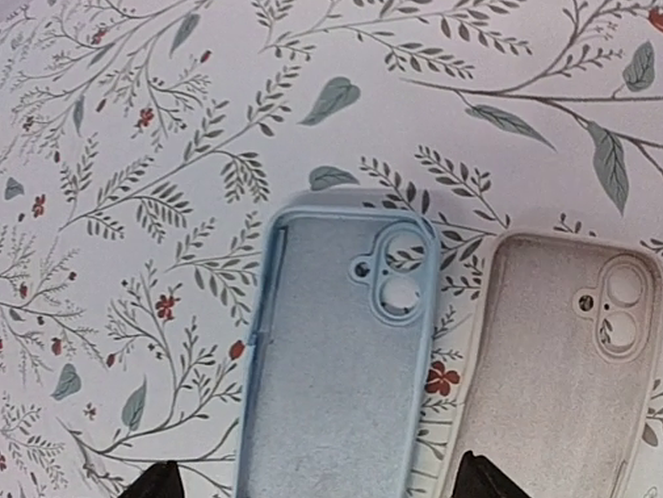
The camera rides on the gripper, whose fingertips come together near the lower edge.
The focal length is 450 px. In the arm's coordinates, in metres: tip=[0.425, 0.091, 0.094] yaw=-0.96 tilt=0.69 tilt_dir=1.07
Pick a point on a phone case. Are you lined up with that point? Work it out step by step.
Phone case: at (553, 400)
Going straight down, the gripper lands at: (389, 419)
Error right in the image ~ 0.066 m
Error up in the image ~ 0.005 m
Image right, in the arm's axes = (cos(yaw), sin(yaw)) = (cos(-0.96), sin(-0.96)) = (0.574, -0.819)
Image up, in the arm's axes = (-sin(yaw), cos(yaw)) = (0.819, 0.574)
Move = error right * image right + error up * image up = 0.066 * (0.574, -0.819) + 0.005 * (0.819, 0.574) = (0.042, -0.051) m
New position = tip + move = (0.425, 0.091) + (0.042, -0.051) = (0.467, 0.040) m
Distance to move = sqrt(0.042**2 + (-0.051)**2) = 0.066 m
Lined up (within 0.02 m)? 0.066 >= 0.02, so no
